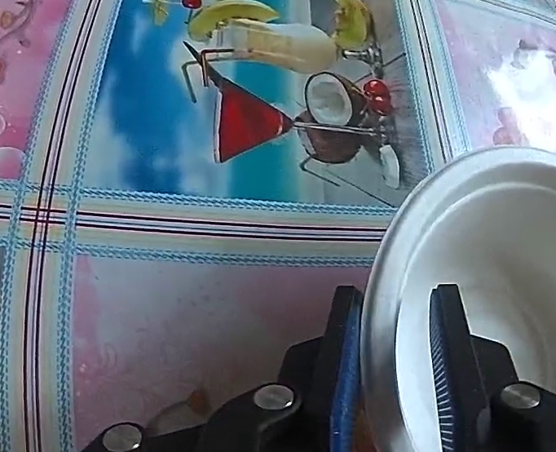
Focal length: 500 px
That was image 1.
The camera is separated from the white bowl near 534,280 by 16.4 cm.
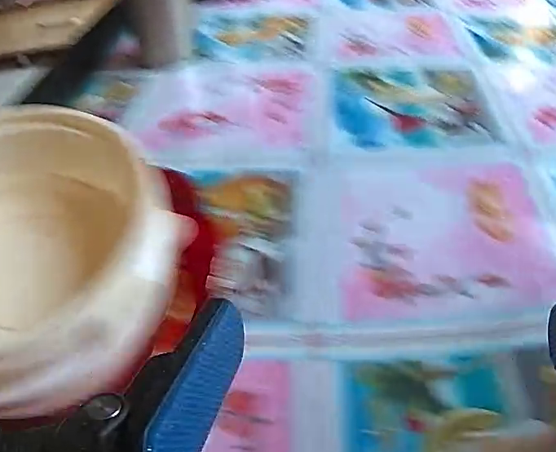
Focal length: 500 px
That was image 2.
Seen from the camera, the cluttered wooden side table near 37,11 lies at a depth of 208.4 cm.
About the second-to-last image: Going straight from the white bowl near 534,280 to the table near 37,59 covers 20.2 cm.
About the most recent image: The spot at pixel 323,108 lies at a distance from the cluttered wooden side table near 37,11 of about 228.6 cm.
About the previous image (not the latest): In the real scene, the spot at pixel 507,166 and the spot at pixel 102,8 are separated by 16.6 cm, point to point.
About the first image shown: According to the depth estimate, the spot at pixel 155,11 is 18.9 cm from the camera.
